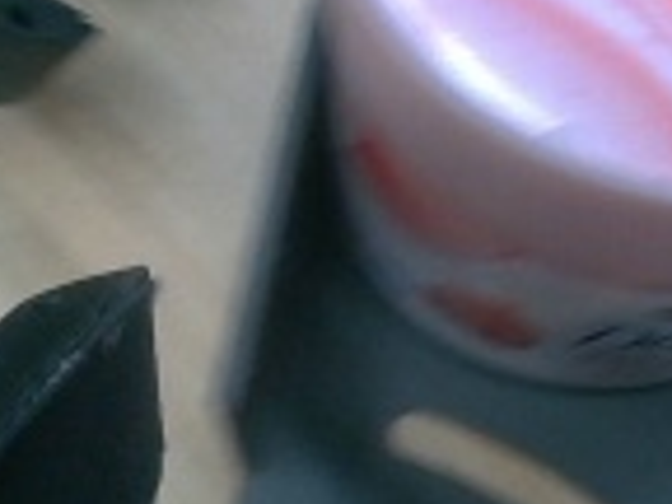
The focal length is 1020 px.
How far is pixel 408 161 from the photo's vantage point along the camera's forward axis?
0.131 m

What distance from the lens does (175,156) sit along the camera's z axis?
0.193 metres

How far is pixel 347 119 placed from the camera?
0.145 metres

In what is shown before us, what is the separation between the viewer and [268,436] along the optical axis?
16.7 cm

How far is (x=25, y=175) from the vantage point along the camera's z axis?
0.191 m

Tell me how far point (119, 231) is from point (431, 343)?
0.060 m

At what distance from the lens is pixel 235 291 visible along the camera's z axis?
18.1cm

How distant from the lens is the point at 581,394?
0.170 metres

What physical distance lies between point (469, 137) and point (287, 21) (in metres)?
0.100

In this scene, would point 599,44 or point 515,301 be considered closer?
point 599,44

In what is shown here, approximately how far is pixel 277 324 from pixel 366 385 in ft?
0.059

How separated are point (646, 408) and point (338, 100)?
0.075m

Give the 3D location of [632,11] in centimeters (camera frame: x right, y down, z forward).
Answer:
(3.5, -2.8, 11.8)

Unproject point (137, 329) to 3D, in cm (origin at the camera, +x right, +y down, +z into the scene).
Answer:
(-1.7, 0.7, 9.0)

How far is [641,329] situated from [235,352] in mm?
56

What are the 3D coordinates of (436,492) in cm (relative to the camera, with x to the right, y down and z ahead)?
(1.7, 3.9, 16.3)

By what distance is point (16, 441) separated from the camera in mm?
69

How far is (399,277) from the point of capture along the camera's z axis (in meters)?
0.164

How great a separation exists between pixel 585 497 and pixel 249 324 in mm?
66
